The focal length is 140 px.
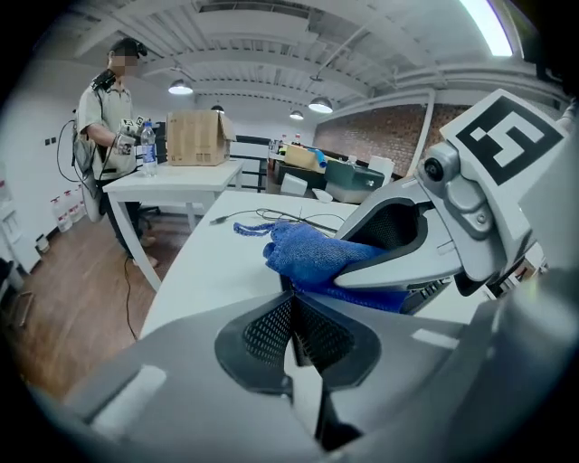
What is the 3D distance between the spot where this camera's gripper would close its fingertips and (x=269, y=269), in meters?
0.08

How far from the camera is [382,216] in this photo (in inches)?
4.52

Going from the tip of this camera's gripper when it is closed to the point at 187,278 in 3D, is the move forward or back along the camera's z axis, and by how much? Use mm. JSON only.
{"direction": "forward", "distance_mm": 24}

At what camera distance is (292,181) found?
17.75 inches

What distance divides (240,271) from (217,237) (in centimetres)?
8.2

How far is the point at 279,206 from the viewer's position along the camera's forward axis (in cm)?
34.9

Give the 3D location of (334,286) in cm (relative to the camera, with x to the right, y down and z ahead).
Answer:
(3.8, 5.2, 11.4)

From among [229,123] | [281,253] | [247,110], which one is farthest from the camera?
[247,110]

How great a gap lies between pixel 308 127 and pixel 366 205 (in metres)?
6.16

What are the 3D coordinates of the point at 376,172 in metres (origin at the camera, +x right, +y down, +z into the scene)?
(0.363, -0.239, 0.505)

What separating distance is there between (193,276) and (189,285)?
0.01m

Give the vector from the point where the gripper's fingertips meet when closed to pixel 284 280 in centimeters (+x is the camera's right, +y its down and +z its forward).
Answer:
(-1.6, 0.3, 2.9)

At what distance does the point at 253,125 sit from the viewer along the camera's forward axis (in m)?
4.07

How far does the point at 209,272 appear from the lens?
0.15m

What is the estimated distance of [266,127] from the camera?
13.973 feet

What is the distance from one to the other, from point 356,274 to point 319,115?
638.6 centimetres

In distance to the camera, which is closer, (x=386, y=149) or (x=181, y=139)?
(x=181, y=139)

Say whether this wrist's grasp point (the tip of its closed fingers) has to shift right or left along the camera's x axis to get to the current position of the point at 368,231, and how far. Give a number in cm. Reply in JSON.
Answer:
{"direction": "right", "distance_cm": 6.8}

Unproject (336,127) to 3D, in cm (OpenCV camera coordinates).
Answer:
(148.2, -331.7, 375.5)

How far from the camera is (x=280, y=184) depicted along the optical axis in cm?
55.0

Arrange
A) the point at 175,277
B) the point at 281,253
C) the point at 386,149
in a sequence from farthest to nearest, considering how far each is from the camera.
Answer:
the point at 386,149
the point at 175,277
the point at 281,253

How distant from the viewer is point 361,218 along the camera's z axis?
0.12 meters

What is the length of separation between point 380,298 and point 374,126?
3.69 metres

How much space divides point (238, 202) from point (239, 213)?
65 mm

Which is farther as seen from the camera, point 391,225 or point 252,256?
point 252,256

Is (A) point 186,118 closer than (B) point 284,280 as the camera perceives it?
No

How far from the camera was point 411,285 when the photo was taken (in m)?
0.07
